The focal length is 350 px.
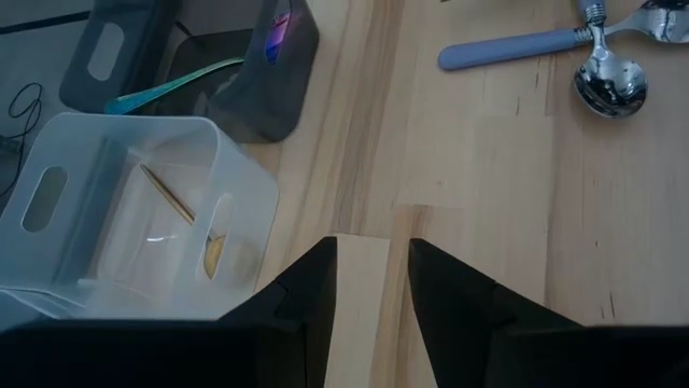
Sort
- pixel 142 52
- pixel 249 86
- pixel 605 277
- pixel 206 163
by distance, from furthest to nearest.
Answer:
1. pixel 142 52
2. pixel 206 163
3. pixel 249 86
4. pixel 605 277

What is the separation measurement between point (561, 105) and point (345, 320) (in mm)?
196

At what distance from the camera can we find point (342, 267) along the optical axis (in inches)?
9.40

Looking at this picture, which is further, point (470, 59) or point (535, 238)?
point (470, 59)

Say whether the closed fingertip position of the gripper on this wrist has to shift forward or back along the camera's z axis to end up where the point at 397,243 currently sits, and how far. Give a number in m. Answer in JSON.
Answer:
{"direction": "forward", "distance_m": 0.121}

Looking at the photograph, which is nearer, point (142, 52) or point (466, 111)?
point (466, 111)

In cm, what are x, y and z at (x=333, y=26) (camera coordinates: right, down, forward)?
(-1.2, -15.2, 30.8)

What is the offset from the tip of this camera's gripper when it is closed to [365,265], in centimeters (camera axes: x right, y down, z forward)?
(0.3, 2.6, 12.4)

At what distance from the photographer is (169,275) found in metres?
0.285

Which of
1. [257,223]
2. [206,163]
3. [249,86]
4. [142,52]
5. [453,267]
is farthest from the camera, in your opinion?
[142,52]

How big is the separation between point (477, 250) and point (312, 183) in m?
0.126

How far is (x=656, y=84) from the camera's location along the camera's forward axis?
0.205 metres

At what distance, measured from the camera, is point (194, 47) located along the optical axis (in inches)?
14.51

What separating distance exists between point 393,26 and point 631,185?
20.3 centimetres

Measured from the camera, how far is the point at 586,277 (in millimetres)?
189

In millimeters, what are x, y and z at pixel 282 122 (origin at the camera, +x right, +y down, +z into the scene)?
(-50, -59, 274)

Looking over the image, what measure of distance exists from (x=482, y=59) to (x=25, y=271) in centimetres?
38.2

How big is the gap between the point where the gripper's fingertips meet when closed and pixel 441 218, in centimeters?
12.7

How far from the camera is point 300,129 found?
0.938 feet

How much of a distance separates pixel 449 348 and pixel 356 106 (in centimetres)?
22.4

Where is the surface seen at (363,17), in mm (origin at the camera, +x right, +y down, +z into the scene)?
(14, -155, 299)

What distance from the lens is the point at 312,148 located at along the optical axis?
0.907ft

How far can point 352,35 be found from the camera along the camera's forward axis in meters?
0.298

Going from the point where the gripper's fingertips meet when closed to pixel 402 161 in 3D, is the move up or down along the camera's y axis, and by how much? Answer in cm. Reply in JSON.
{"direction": "up", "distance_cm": 4.5}

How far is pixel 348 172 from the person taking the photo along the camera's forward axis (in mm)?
259

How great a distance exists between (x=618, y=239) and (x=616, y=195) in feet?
0.083

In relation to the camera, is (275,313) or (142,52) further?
(142,52)
